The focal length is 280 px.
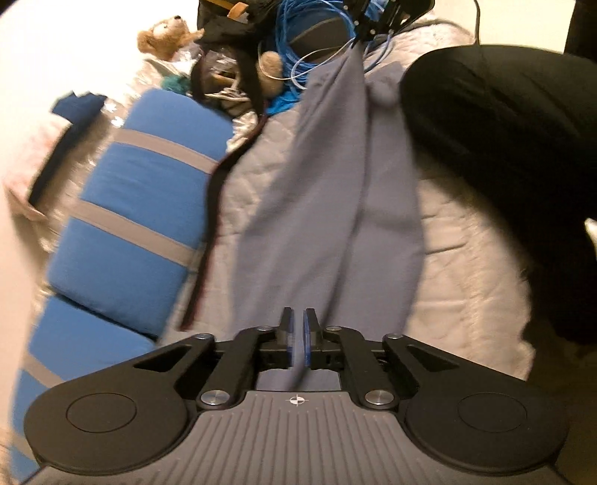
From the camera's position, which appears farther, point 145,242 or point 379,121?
point 145,242

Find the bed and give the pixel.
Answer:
(466, 269)

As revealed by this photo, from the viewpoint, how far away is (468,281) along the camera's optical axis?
199 mm

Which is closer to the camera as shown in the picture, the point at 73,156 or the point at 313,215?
the point at 313,215

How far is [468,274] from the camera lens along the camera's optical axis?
0.661 ft

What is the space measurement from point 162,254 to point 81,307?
24.1 cm

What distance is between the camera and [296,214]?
35.0cm

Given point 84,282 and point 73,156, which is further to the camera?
point 73,156

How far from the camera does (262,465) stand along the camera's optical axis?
4.1 centimetres

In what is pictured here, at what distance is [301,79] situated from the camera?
579 millimetres

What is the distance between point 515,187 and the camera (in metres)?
0.17

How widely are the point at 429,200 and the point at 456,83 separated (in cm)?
11.9

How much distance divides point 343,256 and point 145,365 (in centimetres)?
22.4

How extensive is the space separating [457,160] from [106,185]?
66.7cm

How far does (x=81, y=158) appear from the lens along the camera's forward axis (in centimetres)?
57.8

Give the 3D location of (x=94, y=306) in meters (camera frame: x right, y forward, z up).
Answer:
(-0.435, 0.484, -0.117)

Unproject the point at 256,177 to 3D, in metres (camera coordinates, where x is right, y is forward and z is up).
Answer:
(-0.077, 0.533, 0.147)

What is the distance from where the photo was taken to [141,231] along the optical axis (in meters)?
0.54

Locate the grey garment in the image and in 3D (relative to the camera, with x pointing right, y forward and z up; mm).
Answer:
[328, 194], at (40, 326, 69)
